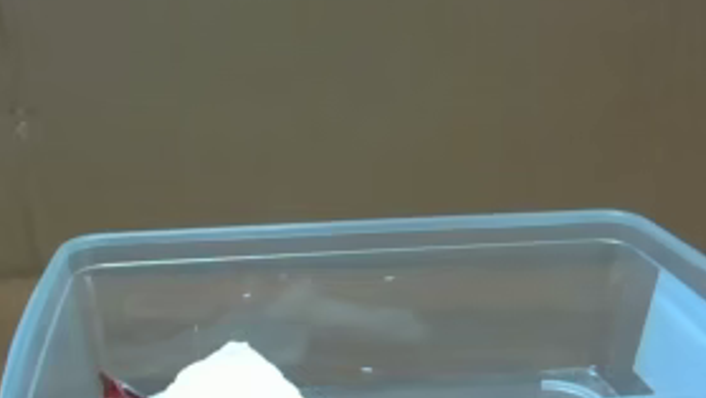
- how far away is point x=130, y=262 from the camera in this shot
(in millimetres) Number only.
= 422
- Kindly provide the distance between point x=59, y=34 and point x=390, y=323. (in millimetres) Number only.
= 303
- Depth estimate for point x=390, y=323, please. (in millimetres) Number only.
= 467
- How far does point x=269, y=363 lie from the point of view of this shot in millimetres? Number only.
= 461
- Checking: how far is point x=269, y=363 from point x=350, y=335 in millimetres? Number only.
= 49
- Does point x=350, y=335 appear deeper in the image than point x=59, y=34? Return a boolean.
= False
